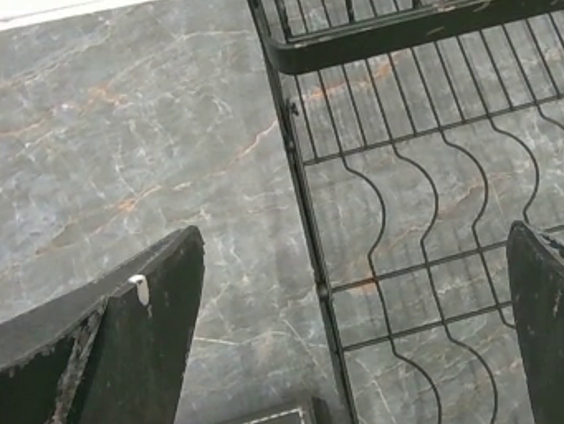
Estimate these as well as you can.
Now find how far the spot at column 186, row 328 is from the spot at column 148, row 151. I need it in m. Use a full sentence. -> The estimated distance from the spot at column 186, row 328 to the spot at column 148, row 151 is 0.369 meters.
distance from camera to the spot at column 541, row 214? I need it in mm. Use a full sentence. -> From the lens, the spot at column 541, row 214 is about 431 millimeters away.
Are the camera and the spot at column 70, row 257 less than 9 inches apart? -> no
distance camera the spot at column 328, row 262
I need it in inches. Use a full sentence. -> Seen from the camera, the spot at column 328, row 262 lies at a depth of 17.6 inches.
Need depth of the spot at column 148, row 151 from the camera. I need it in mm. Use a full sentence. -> Measured from the camera, the spot at column 148, row 151 is 496 millimeters away.
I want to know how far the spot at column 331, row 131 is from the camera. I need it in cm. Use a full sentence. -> The spot at column 331, row 131 appears at a camera distance of 47.7 centimeters.
